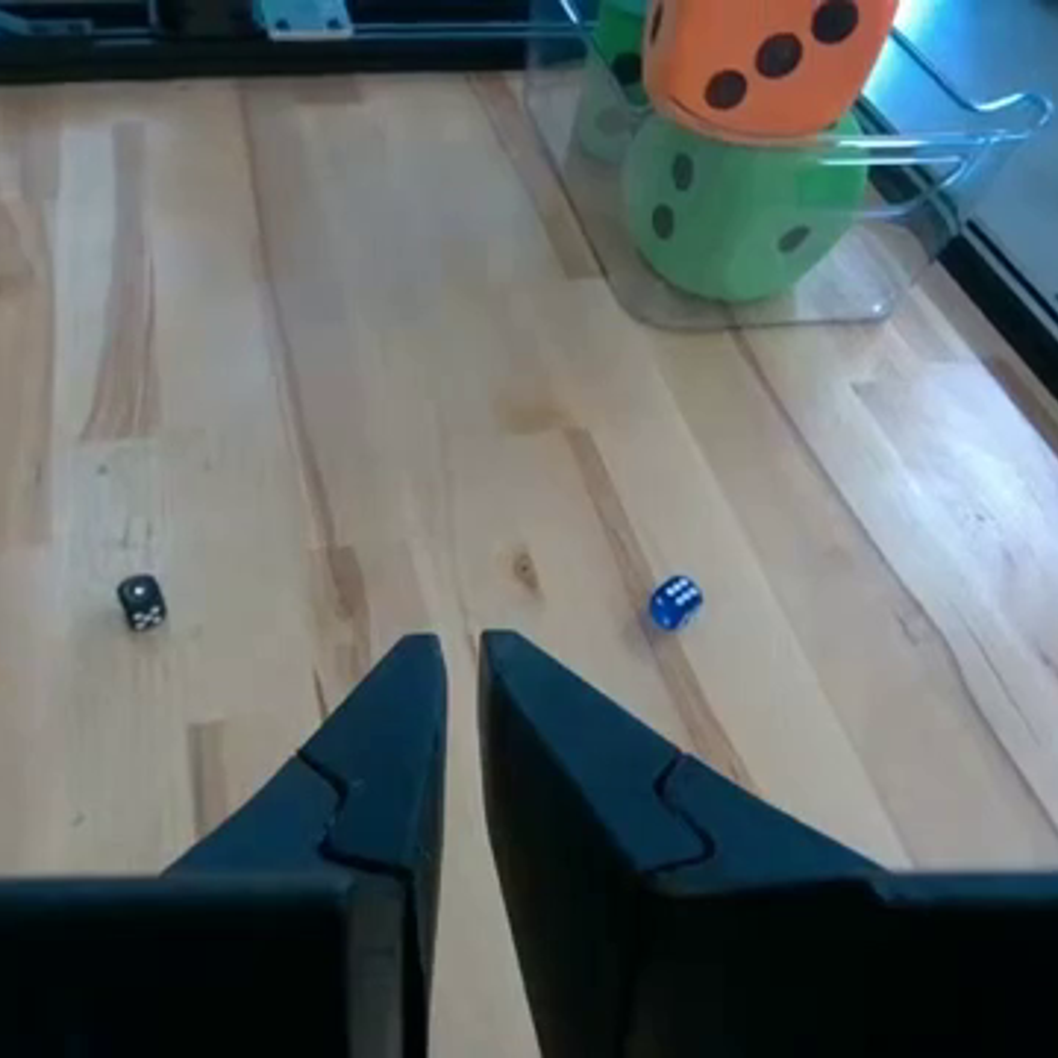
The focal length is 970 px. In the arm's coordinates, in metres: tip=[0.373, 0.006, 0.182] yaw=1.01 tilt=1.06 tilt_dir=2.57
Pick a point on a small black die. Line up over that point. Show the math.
Small black die: pixel (142, 601)
Where the gripper would land: (413, 1053)
Error right in the image ≈ -0.091 m
Error up in the image ≈ 0.133 m
Image right, in the arm's axes = (cos(yaw), sin(yaw)) = (cos(1.01), sin(1.01)) = (0.532, 0.847)
Image up, in the arm's axes = (-sin(yaw), cos(yaw)) = (-0.847, 0.532)
Move = error right · image right + error up · image up = -0.091 · (0.532, 0.847) + 0.133 · (-0.847, 0.532) = (-0.161, -0.006) m
Goal = tip + move = (0.373, 0.006) + (-0.161, -0.006) = (0.212, 0.000) m
Length of the move = √((-0.161)² + (-0.006)²) = 0.161 m
Lined up to begin with (within 0.02 m)? 0.161 ≥ 0.02, so no
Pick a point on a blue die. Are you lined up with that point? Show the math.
Blue die: pixel (677, 598)
Where the gripper would land: (413, 1053)
Error right in the image ≈ 0.095 m
Error up in the image ≈ 0.144 m
Image right, in the arm's axes = (cos(yaw), sin(yaw)) = (cos(1.01), sin(1.01)) = (0.532, 0.847)
Image up, in the arm's axes = (-sin(yaw), cos(yaw)) = (-0.847, 0.532)
Move = error right · image right + error up · image up = 0.095 · (0.532, 0.847) + 0.144 · (-0.847, 0.532) = (-0.071, 0.157) m
Goal = tip + move = (0.373, 0.006) + (-0.071, 0.157) = (0.302, 0.163) m
Length of the move = √((-0.071)² + 0.157²) = 0.172 m
Lined up (within 0.02 m)? 0.172 ≥ 0.02, so no
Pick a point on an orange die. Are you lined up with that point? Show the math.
Orange die: pixel (762, 63)
Where the gripper would land: (413, 1053)
Error right in the image ≈ 0.135 m
Error up in the image ≈ 0.317 m
Image right, in the arm's axes = (cos(yaw), sin(yaw)) = (cos(1.01), sin(1.01)) = (0.532, 0.847)
Image up, in the arm's axes = (-sin(yaw), cos(yaw)) = (-0.847, 0.532)
Move = error right · image right + error up · image up = 0.135 · (0.532, 0.847) + 0.317 · (-0.847, 0.532) = (-0.197, 0.283) m
Goal = tip + move = (0.373, 0.006) + (-0.197, 0.283) = (0.176, 0.289) m
Length of the move = √((-0.197)² + 0.283²) = 0.345 m
Lined up (within 0.02 m)? 0.345 ≥ 0.02, so no
